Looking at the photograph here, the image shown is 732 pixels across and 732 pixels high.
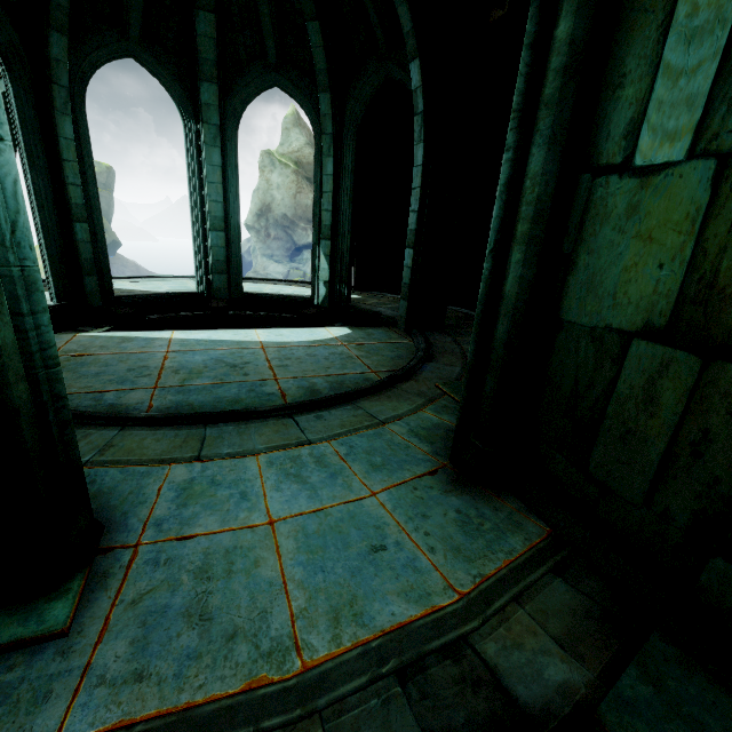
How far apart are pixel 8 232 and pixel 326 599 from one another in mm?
2695

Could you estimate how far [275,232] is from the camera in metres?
52.8

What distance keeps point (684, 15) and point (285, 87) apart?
10.1m

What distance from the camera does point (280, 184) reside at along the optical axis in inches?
2014

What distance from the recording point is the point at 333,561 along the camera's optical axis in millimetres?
2498

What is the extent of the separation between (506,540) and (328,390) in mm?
3151

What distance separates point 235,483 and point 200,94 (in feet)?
33.5

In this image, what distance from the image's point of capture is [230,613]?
2109 millimetres

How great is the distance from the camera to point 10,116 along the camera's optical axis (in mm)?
7570

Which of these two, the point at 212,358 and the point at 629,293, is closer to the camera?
the point at 629,293

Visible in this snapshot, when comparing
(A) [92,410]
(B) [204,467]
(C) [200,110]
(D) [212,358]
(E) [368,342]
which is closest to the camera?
(B) [204,467]

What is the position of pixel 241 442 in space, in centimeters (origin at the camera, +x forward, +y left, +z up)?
(378, 128, -78)

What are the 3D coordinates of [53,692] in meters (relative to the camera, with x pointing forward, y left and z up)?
(1.70, 1.46, -1.52)

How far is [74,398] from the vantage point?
4.52 meters

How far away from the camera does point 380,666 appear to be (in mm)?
1910

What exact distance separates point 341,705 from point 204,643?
2.58 ft

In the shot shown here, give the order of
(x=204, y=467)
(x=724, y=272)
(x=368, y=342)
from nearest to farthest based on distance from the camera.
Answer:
(x=724, y=272) → (x=204, y=467) → (x=368, y=342)

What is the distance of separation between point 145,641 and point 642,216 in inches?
150

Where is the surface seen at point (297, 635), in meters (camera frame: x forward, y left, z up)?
(2.02, 0.38, -1.49)

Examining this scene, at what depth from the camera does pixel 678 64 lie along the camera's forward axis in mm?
2113

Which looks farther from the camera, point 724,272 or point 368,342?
point 368,342

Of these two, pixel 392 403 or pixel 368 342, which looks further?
pixel 368 342

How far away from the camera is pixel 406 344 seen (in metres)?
7.90
